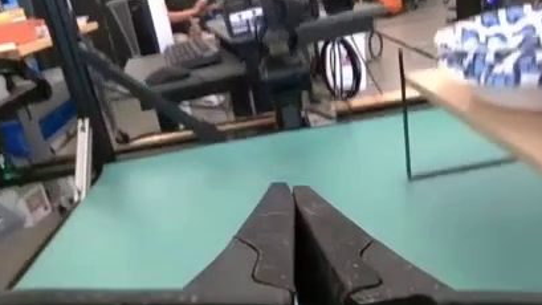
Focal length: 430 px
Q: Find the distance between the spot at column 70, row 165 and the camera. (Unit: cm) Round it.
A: 85 centimeters
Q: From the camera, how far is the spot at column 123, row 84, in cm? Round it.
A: 78 centimeters
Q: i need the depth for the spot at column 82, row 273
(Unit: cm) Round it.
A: 54 centimeters
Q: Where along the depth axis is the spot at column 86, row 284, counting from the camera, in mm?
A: 518 millimeters
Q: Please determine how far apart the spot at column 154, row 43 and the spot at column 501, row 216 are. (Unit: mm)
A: 1585 millimeters
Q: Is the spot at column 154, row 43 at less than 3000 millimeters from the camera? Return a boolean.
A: True
